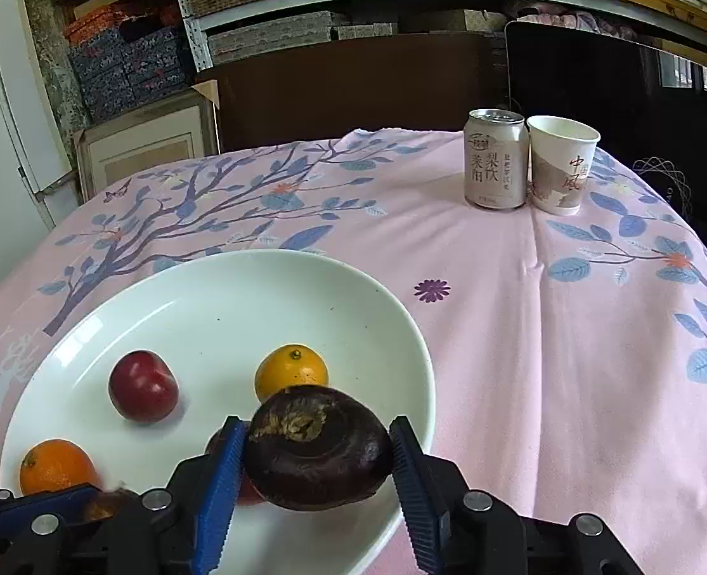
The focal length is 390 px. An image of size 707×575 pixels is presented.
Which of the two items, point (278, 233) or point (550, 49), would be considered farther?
point (550, 49)

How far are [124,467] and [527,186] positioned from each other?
0.41 metres

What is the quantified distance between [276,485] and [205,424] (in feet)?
0.37

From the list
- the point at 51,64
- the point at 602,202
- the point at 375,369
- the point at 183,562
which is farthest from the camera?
the point at 51,64

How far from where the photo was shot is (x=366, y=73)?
99.6 centimetres

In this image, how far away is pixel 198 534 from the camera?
0.206 ft

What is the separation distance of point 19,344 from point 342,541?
366 millimetres

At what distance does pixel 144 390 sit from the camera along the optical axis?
17.9 cm

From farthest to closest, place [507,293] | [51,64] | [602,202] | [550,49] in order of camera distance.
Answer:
[51,64]
[550,49]
[602,202]
[507,293]

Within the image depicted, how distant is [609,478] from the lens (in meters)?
0.14

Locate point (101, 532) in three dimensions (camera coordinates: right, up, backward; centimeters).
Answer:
(-5.4, -5.2, -5.9)

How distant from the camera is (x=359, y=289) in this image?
236 mm

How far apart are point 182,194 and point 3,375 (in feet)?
1.11

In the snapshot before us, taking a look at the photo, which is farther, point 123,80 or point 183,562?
point 123,80

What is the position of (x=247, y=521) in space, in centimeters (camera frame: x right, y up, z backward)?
(-4.7, -10.5, -15.0)

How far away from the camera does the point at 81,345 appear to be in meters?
0.23

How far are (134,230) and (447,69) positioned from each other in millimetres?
918

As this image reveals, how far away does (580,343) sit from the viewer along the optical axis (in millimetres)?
214

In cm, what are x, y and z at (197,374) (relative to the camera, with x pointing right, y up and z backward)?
(-9.7, -5.3, -22.5)

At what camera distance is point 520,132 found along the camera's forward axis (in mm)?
316

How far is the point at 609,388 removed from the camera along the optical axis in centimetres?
18.2

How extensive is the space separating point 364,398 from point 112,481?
149 millimetres

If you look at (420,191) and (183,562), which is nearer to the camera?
(183,562)
